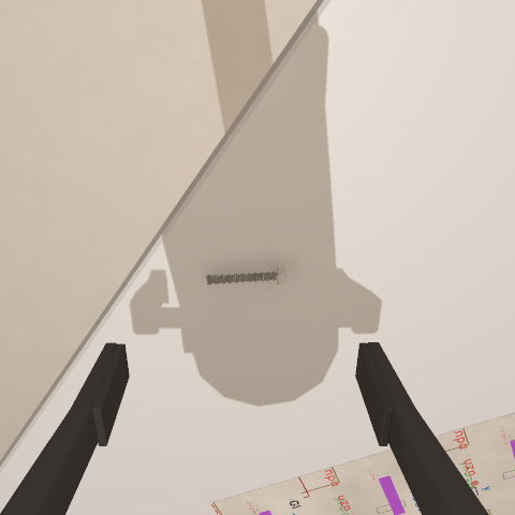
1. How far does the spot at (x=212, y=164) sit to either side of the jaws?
Left: 0.5 inches
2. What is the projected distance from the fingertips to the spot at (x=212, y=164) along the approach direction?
3.0 inches
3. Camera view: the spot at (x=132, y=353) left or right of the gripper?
Left
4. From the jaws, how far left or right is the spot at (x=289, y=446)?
Right: 1.1 inches
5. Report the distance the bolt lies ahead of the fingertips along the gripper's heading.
2.7 inches
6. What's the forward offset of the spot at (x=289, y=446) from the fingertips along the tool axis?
2.9 inches
